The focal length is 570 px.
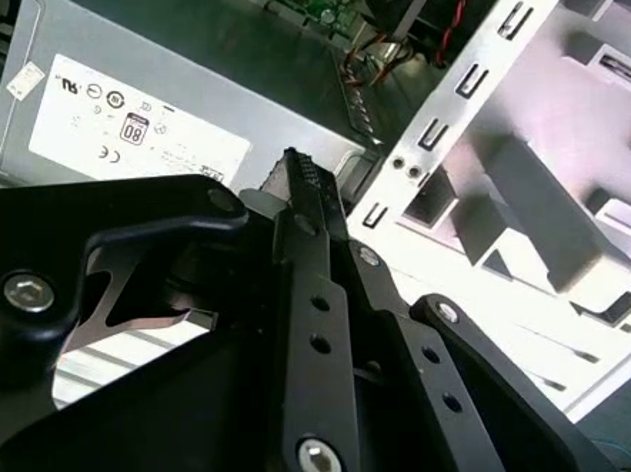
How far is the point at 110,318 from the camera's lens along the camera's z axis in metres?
0.103

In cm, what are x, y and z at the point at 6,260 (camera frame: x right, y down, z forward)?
(-4.3, 0.3, 7.5)

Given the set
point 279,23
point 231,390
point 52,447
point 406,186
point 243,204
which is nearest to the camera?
point 52,447

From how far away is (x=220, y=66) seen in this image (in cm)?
20.8

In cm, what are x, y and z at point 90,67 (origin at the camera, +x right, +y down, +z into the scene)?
(-8.1, -6.1, 19.5)

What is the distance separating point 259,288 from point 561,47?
31.5cm

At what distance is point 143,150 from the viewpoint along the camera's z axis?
21.3 cm

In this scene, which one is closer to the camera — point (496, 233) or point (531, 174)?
point (531, 174)

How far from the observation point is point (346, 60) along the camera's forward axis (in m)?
0.287

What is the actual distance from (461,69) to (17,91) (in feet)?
0.517

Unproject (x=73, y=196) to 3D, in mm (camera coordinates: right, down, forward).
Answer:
(-42, -7, 94)

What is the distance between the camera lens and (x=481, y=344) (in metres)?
0.117

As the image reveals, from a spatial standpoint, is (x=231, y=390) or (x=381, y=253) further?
(x=381, y=253)

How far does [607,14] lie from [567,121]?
2.63 inches

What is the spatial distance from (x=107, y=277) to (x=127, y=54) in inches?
4.91

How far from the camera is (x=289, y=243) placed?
0.114 meters

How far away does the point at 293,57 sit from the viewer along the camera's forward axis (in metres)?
0.271

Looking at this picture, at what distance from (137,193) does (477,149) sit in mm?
320

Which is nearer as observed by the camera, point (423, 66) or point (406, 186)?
point (406, 186)

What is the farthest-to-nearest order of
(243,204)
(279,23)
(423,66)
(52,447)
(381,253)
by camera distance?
1. (381,253)
2. (279,23)
3. (423,66)
4. (243,204)
5. (52,447)

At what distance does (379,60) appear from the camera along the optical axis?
30.8cm

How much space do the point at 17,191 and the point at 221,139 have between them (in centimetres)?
12.9

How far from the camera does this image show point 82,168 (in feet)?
0.709
